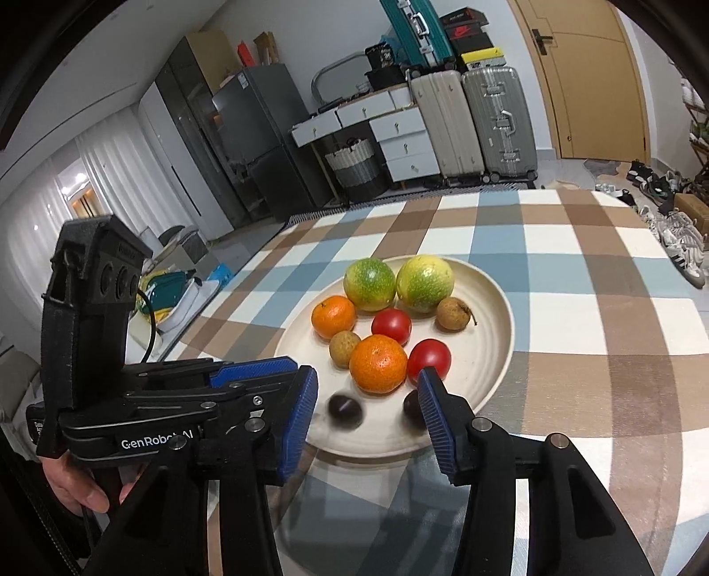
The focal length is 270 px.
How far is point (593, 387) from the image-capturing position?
0.428 feet

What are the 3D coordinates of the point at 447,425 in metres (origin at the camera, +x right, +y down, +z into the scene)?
(0.026, 0.038, 0.080)

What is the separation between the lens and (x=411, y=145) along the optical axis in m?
1.718

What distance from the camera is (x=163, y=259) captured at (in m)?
1.150

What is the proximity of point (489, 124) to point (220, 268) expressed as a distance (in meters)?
1.904

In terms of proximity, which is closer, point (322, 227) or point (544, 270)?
point (544, 270)

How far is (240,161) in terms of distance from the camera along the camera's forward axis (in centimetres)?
228.5

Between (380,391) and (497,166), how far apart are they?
1.983 metres

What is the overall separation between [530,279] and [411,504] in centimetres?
21.4

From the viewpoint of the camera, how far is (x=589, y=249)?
21.8 centimetres

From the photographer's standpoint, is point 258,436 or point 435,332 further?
point 435,332

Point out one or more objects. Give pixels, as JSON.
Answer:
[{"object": "shoebox", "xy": [465, 31]}]

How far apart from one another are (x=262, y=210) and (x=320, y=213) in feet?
3.336

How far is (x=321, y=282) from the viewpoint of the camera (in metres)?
0.357

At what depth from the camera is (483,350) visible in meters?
0.187

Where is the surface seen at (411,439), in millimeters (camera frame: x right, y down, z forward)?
(28, 83, 155)

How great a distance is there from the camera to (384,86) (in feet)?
4.855

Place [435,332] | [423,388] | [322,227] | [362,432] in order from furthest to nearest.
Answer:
[322,227], [435,332], [362,432], [423,388]
